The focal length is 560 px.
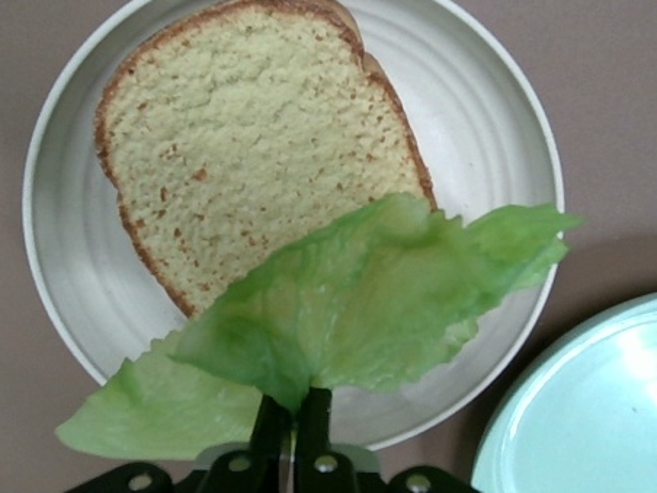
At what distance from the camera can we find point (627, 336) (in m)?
0.25

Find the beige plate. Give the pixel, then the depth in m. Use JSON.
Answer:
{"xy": [66, 275], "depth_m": 0.216}

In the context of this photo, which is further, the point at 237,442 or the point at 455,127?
the point at 455,127

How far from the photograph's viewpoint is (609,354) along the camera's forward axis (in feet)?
0.83

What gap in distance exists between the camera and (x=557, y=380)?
0.25 metres

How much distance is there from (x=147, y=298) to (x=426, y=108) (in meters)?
0.13

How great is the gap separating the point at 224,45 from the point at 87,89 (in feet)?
0.16

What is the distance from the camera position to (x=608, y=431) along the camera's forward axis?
10.71 inches

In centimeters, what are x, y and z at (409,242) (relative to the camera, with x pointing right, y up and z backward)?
(2.1, 0.1, -14.9)

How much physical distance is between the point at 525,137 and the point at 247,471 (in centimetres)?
14.8

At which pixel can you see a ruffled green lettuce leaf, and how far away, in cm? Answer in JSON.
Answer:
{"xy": [362, 304], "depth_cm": 14.5}

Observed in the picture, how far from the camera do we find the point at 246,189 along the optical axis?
0.20m

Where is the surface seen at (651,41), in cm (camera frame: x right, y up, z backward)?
(12.6, 8.0, -21.2)

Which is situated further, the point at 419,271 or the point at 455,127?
the point at 455,127

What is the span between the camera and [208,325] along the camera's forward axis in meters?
0.15

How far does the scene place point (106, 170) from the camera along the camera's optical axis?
0.20 meters

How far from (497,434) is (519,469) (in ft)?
0.13

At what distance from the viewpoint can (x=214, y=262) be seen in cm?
20.9

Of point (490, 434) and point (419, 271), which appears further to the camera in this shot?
point (490, 434)

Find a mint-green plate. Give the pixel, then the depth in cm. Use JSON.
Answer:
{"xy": [653, 435], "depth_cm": 27.5}
